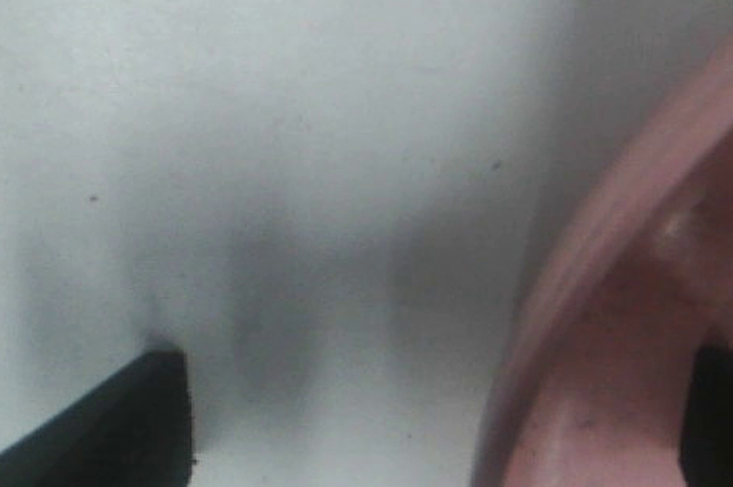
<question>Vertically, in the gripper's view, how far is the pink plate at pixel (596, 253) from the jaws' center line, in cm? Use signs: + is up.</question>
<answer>2.6</answer>
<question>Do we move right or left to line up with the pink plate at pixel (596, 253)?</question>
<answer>right</answer>
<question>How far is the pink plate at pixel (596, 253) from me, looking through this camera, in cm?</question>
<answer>11.0</answer>
